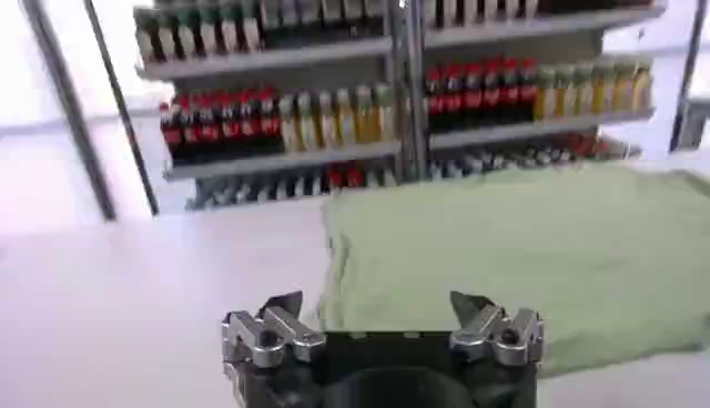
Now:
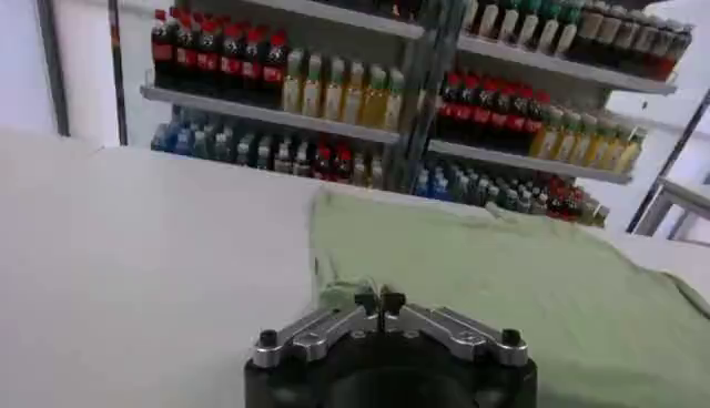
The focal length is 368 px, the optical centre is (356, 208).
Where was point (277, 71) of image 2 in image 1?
[273, 121]
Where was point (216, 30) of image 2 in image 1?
[213, 103]
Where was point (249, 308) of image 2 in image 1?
[256, 313]
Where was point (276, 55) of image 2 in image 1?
[268, 108]
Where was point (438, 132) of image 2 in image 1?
[436, 127]
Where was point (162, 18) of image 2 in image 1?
[166, 108]
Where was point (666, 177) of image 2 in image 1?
[689, 97]
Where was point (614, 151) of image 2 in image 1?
[623, 90]
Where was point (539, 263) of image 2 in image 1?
[539, 210]
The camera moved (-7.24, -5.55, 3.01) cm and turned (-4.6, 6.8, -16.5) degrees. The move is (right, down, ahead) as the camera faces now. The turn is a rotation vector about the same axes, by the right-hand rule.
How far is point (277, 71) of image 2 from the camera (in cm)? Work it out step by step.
In image 1: (273, 121)
Lens distortion: small
With the camera's turn undone = (273, 121) rotated by (4.6, -6.8, 16.5) degrees = (258, 58)
Parallax in x = 258 - 277 = -19 px
Pixels from centre = 258 - 356 = -98 px
Depth = (focal length * move right - pixels from centre * move ahead) / parallax = (368 * (-7.24) - (-98) * 3.01) / (-19) = (-2664.32 - (-294.98)) / (-19) = -2369.34 / (-19) = 124.7 cm
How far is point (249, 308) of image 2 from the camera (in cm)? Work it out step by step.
In image 1: (256, 313)
Lens distortion: small
With the camera's turn undone = (256, 313) rotated by (4.6, -6.8, 16.5) degrees = (187, 246)
Parallax in x = 187 - 249 = -62 px
Pixels from centre = 187 - 356 = -169 px
Depth = (focal length * move right - pixels from centre * move ahead) / parallax = (368 * (-7.24) - (-169) * 3.01) / (-62) = (-2664.32 - (-508.69)) / (-62) = -2155.63 / (-62) = 34.8 cm
